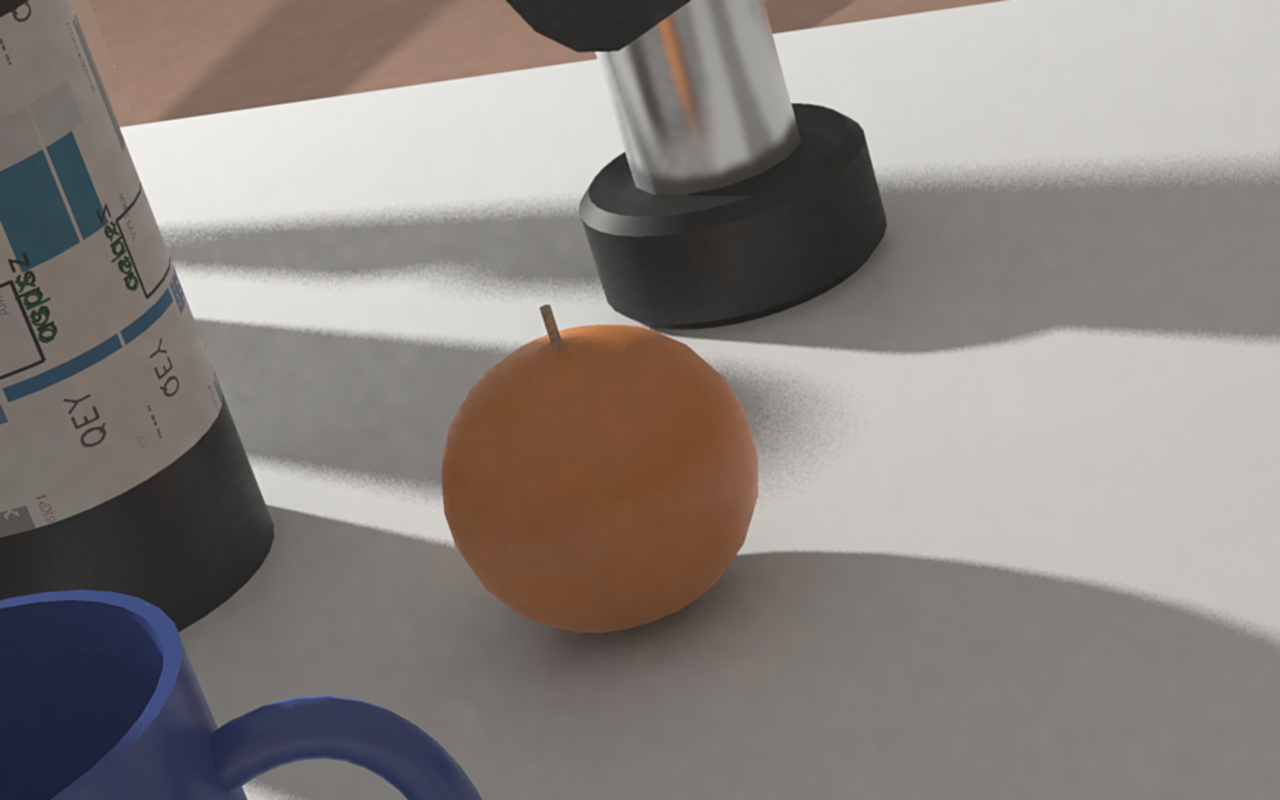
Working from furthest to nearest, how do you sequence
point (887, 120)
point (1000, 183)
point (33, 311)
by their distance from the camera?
point (887, 120) → point (1000, 183) → point (33, 311)

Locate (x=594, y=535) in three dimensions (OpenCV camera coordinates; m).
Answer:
(-0.009, 0.028, 0.519)

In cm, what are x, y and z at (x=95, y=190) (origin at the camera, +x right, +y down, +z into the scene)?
(-12.8, -4.9, 58.6)

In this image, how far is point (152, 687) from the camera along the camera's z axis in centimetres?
41.5

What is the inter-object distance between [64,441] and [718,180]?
0.197m

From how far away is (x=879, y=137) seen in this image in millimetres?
788

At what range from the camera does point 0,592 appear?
60.3cm

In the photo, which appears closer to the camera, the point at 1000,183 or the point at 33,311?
the point at 33,311

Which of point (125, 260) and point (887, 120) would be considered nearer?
point (125, 260)

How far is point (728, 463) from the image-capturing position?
1.742ft

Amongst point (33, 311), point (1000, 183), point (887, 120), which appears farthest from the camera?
point (887, 120)

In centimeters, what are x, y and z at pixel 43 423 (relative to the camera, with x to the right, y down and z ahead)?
(-14.0, 0.6, 58.5)

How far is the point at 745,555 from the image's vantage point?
57.0cm

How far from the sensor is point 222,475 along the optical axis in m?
0.623

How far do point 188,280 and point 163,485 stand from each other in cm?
25.4

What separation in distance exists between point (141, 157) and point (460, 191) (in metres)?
0.203

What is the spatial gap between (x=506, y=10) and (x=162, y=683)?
3.749 meters

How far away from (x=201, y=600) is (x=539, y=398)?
0.136 metres

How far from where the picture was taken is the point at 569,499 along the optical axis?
0.518 m

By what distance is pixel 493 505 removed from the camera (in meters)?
0.526

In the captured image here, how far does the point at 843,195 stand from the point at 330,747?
33.4 cm

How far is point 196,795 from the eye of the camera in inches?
14.91
